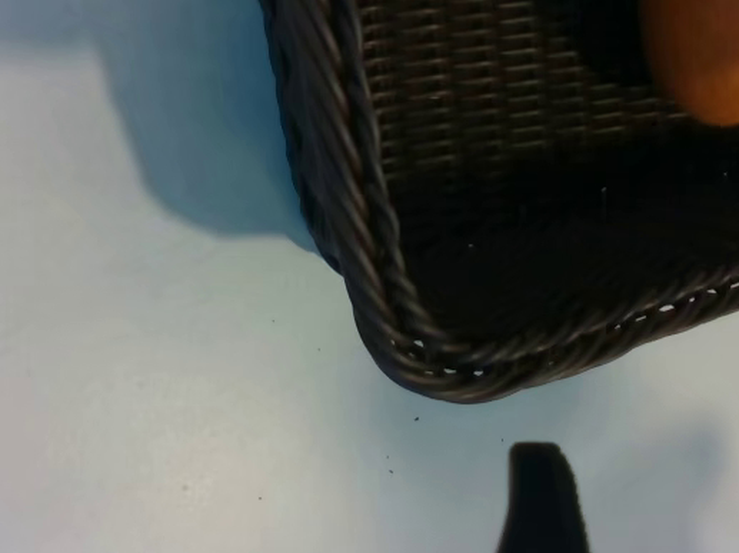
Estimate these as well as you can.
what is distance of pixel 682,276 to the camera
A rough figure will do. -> approximately 226 mm
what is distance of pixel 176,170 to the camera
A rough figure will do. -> approximately 241 mm
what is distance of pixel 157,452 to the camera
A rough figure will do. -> approximately 254 mm
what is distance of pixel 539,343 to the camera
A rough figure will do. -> approximately 207 mm
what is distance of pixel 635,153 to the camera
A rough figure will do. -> approximately 298 mm
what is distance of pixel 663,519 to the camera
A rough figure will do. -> approximately 341 mm
